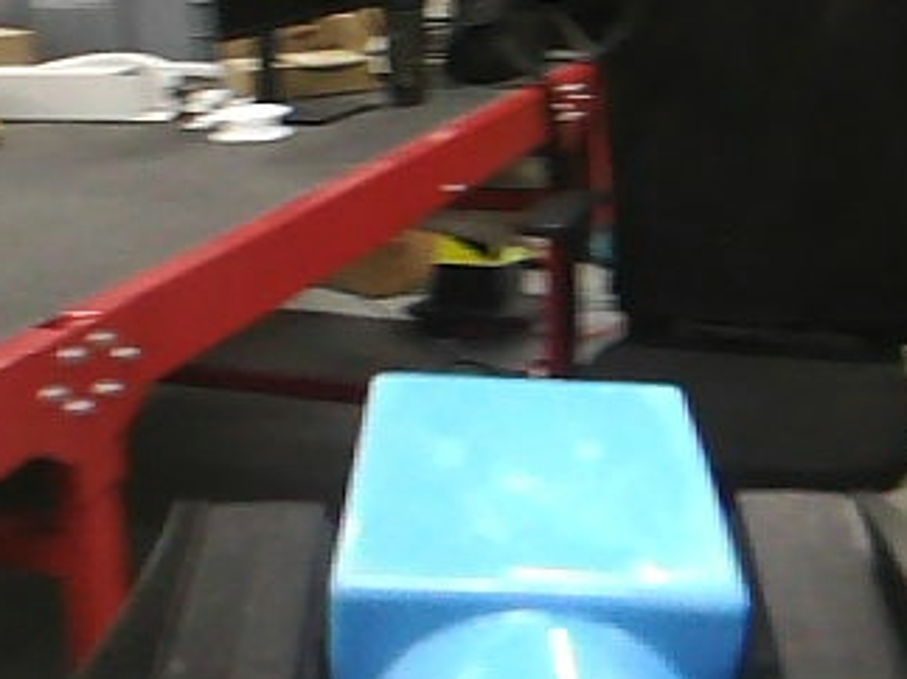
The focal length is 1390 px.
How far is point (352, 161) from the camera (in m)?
1.767
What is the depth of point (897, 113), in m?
1.949
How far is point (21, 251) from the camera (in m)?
1.467
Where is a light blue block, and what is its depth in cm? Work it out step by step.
Location: (532, 635)
Edge pixels: (327, 657), (748, 657)
Apparent span = 748 - 327 = 421 px
Physical span ~ 2.9 cm
Distance = focal length * physical span / apparent span = 1390 * 2.9 / 421 = 9.6 cm
